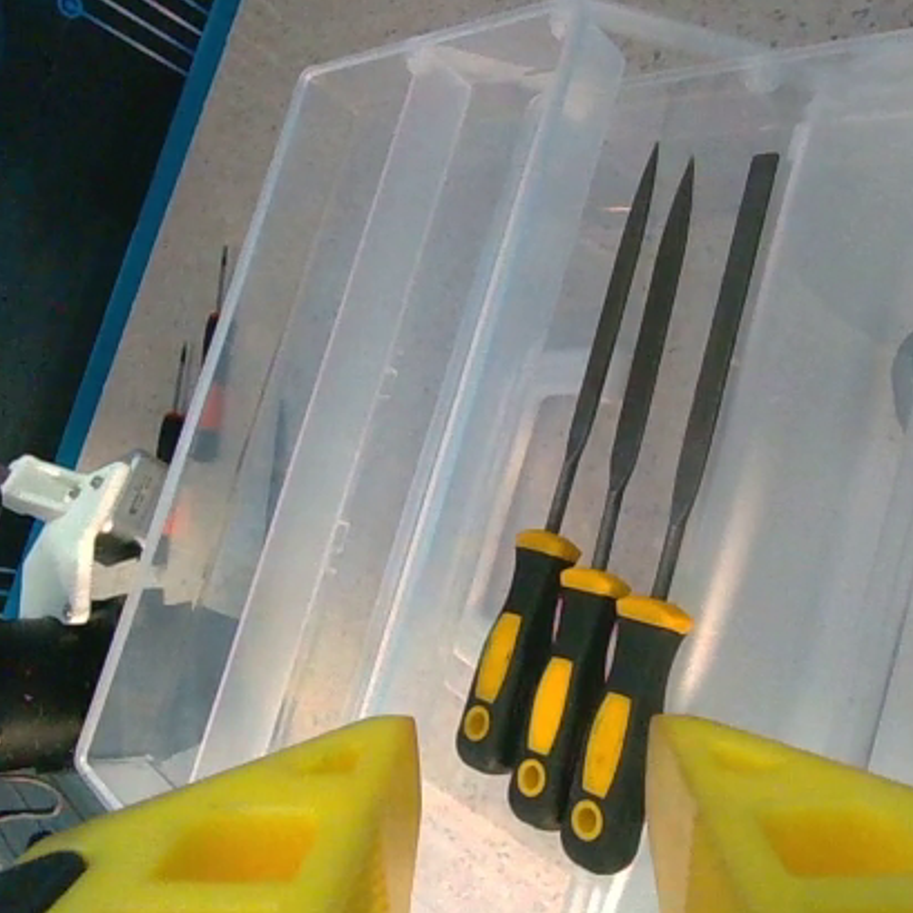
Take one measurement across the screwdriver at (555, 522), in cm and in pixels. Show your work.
Real size ≈ 13.8 cm
Opposite edges: (478, 768), (638, 261)
Size in the image = √((638 − 478)² + (768 − 261)²) = 532 px
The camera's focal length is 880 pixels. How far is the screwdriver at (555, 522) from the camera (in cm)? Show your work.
Distance = focal length × real size ÷ size in the image = 880 × 13.8 ÷ 532 = 22.8 cm
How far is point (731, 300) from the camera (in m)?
0.215
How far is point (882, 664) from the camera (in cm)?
24.0
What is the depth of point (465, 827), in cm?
32.3
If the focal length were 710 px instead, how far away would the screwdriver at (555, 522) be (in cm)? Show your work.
Distance = focal length × real size ÷ size in the image = 710 × 13.8 ÷ 532 = 18.4 cm
